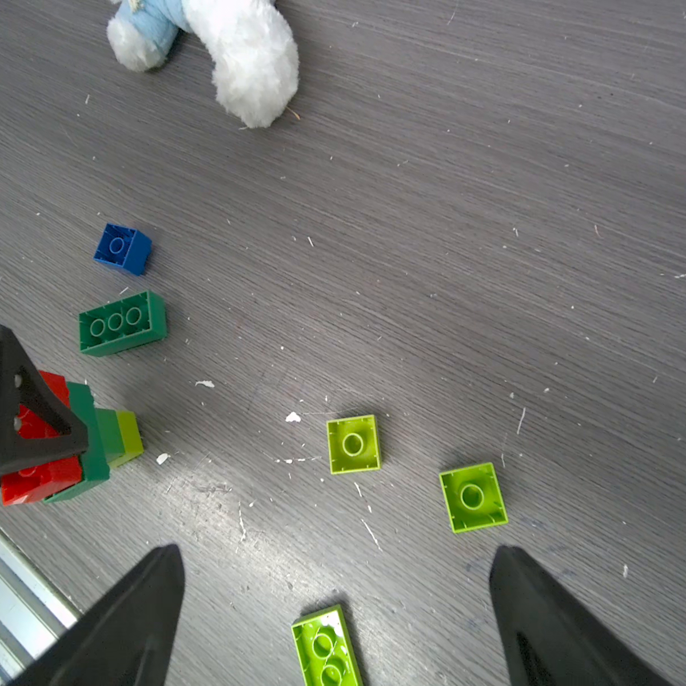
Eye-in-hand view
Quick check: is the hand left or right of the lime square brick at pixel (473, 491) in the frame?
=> left
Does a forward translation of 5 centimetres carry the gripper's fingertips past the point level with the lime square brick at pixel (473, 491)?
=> No.
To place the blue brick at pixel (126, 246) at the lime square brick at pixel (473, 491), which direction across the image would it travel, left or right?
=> right
